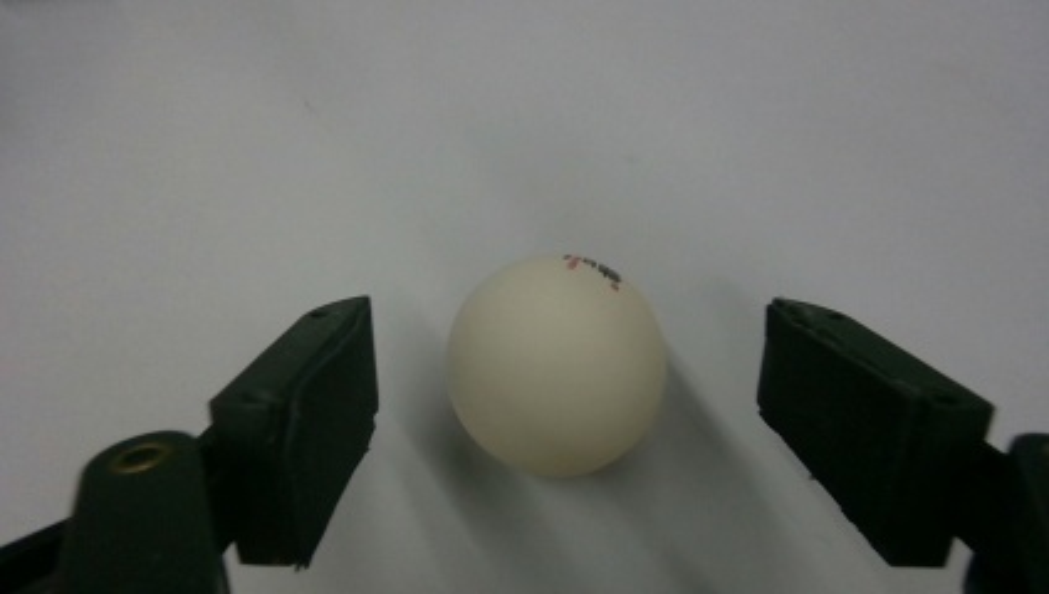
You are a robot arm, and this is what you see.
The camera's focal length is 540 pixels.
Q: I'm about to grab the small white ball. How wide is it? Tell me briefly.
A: The small white ball: about 0.037 meters.
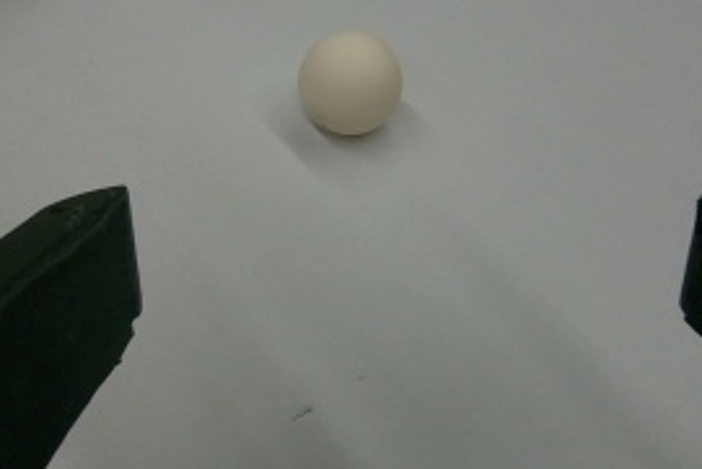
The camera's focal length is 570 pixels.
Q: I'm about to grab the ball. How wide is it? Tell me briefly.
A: The ball: about 0.038 meters.
